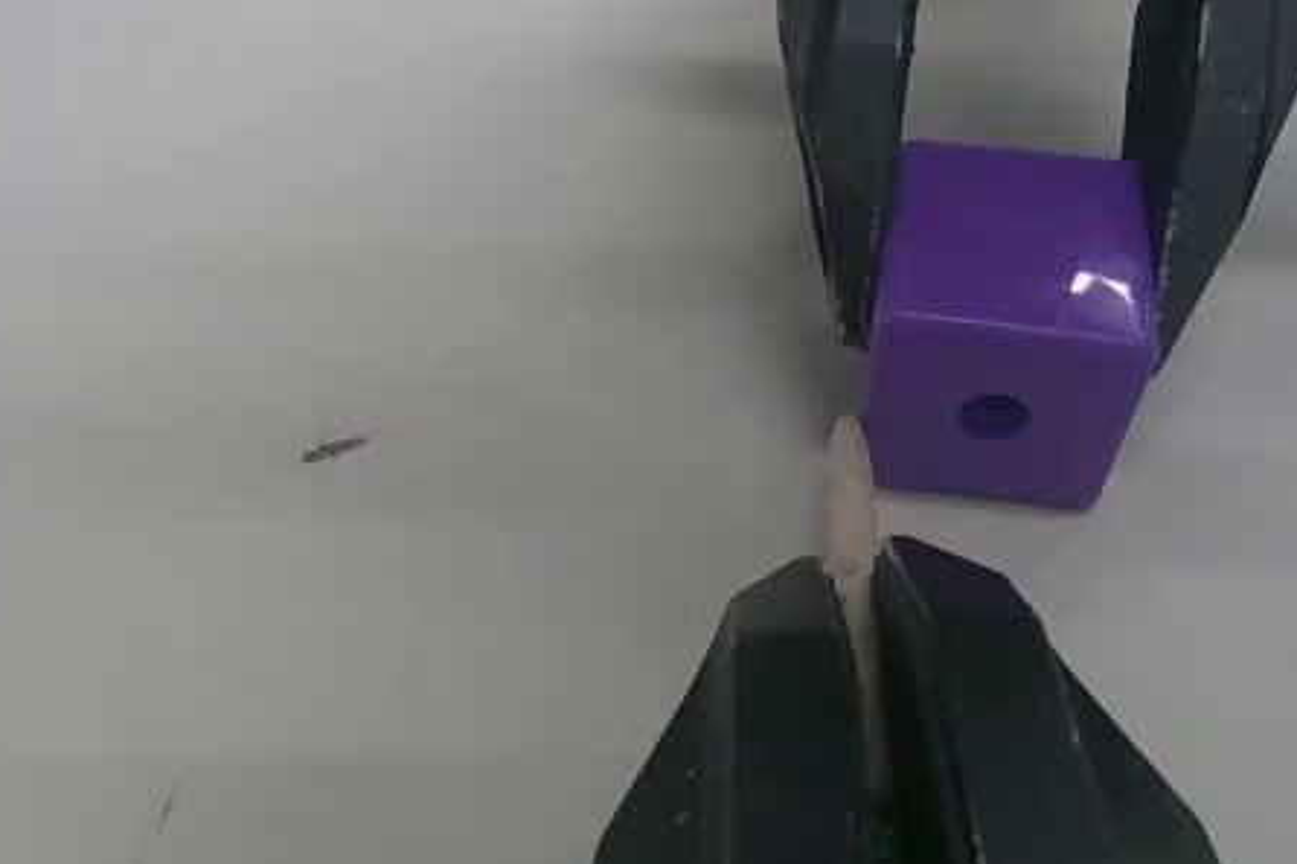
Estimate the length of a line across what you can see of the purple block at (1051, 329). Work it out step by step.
Physical span ≈ 2.8 cm
Edge pixels: (876, 310), (1156, 341)
Span in pixels = √((1156 - 876)² + (341 - 310)²) = 282 px
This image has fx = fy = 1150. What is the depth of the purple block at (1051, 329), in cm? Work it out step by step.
Distance from the camera = focal length × physical span / span in pixels = 1150 × 2.8 / 282 = 11.4 cm
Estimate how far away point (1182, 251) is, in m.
0.12
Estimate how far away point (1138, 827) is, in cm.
6.5
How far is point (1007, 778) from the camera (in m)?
0.07
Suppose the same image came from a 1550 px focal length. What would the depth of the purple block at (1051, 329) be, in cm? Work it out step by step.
Distance from the camera = focal length × physical span / span in pixels = 1550 × 2.8 / 282 = 15.4 cm
